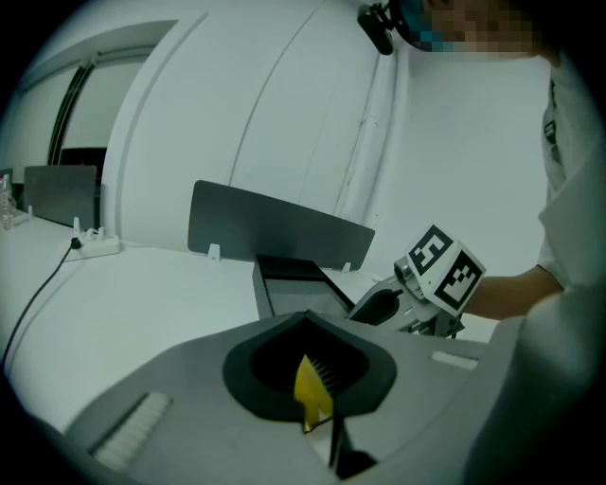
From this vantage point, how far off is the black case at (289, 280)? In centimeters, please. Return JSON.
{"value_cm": 36.7}
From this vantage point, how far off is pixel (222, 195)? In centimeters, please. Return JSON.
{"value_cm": 39.9}
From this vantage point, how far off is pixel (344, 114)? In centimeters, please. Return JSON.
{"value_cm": 56.3}
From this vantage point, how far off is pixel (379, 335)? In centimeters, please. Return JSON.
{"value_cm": 6.3}
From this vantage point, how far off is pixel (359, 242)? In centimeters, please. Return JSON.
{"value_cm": 69.4}
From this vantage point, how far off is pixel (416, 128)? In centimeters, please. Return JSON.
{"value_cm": 66.3}
